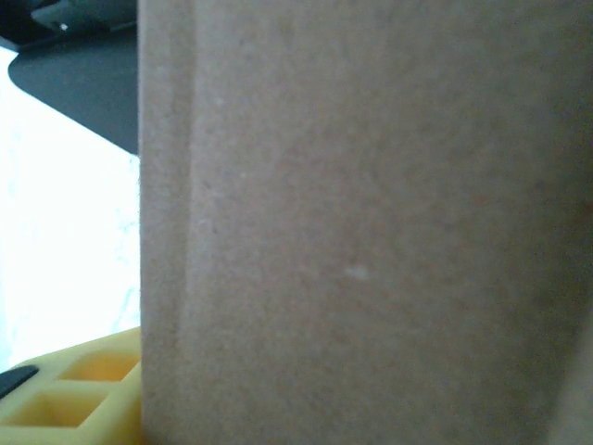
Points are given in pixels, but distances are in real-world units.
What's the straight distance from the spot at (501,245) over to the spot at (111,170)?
Approx. 12.9 in
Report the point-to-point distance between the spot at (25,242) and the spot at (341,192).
Approx. 19.1 in
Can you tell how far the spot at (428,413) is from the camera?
Approx. 1.9 in
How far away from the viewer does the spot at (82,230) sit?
Approx. 13.8 in
